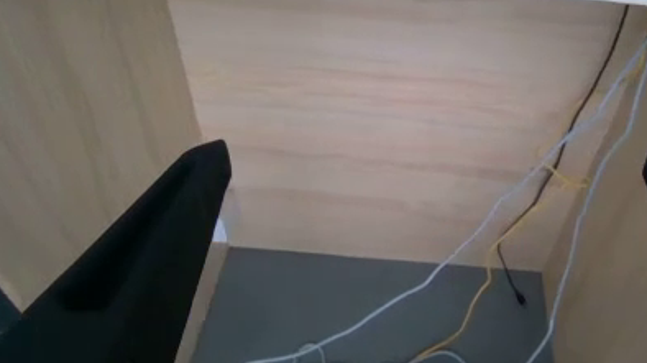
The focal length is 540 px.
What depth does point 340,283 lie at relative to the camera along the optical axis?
1274mm

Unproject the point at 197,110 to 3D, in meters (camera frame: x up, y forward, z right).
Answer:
(0.124, 1.061, -0.222)

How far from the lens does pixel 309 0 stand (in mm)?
869

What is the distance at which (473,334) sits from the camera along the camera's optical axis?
1.171 m

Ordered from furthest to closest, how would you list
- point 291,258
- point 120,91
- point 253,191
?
point 291,258, point 253,191, point 120,91

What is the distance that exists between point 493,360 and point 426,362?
142 mm

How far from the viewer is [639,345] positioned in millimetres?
779

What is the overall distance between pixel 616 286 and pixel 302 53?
642 millimetres

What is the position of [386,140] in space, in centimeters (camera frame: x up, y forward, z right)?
(7.2, 104.6, 12.1)

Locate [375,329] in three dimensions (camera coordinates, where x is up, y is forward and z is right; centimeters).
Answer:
(-32.2, 119.7, 11.4)

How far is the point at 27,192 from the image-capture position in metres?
0.636

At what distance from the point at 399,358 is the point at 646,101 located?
691 mm

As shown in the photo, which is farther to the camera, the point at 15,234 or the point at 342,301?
the point at 342,301

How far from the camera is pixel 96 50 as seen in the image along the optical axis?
2.417 ft

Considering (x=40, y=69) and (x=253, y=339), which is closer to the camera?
(x=40, y=69)

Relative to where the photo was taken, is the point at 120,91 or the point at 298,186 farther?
the point at 298,186

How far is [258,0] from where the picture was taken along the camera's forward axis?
0.884 metres

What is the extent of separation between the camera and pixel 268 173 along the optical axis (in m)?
1.154

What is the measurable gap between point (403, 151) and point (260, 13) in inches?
14.22

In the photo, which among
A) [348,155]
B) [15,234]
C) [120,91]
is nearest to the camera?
[15,234]

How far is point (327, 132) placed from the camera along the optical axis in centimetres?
105.5

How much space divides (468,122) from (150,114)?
1.725 ft

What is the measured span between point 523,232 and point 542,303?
0.580ft
